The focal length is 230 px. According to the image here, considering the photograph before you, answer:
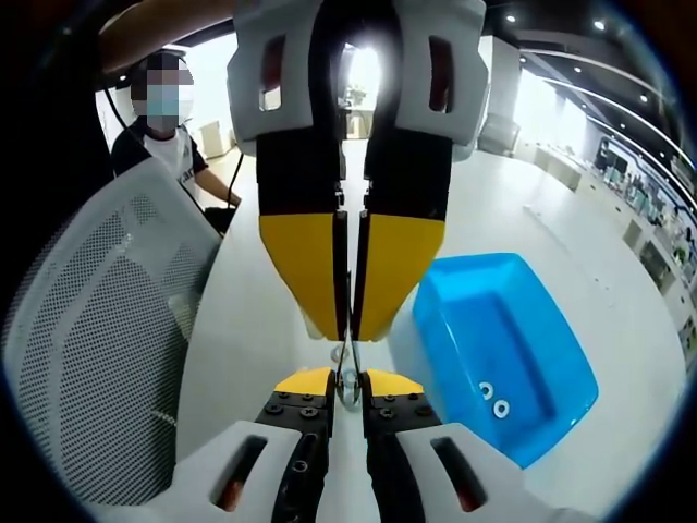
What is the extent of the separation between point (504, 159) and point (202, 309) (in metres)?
1.043

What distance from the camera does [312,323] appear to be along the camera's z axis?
0.246 feet

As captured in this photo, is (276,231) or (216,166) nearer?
(276,231)

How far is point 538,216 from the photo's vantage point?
1.192 ft

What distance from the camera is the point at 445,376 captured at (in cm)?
13.8

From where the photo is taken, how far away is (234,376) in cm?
15.1

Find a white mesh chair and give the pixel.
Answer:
(98, 327)

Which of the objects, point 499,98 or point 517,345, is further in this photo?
point 499,98

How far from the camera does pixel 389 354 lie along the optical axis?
0.566ft

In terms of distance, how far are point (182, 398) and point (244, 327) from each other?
9.0 cm

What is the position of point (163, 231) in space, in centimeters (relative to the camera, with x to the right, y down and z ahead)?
(-21.0, -3.9, 19.4)

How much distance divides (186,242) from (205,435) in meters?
0.214

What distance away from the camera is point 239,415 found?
0.420 feet

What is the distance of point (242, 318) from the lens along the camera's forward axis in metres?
0.193

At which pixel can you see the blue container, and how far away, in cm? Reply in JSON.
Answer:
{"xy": [512, 338], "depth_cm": 17.2}

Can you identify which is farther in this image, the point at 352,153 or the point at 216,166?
the point at 216,166

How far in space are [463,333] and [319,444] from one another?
0.167 m

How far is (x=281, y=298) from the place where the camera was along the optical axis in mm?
213

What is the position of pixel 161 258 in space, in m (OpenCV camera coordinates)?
(-0.204, -0.008, 0.186)
